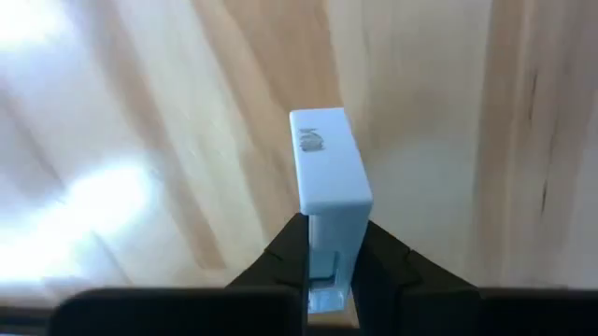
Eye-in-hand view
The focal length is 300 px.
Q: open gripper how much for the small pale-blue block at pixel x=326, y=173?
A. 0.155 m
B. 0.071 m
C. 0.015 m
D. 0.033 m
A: C
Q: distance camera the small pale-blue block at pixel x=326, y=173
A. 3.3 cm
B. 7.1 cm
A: B
